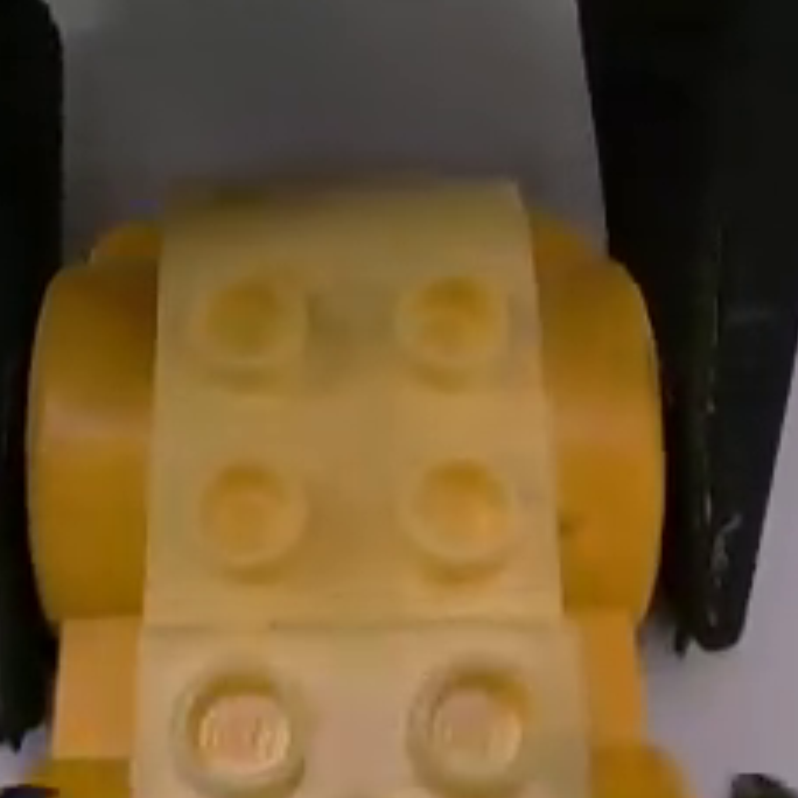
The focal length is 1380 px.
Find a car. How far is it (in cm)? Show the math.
Location: (355, 418)
Edge pixels: (56, 689), (641, 679)
Apparent size = √((641 - 56)² + (689 - 679)²) = 585 px
True size ≈ 4.9 cm
Depth = focal length · true size / apparent size = 1380 · 4.9 / 585 = 11.6 cm
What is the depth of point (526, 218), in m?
0.12
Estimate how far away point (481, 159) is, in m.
0.17
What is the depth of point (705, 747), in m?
0.14
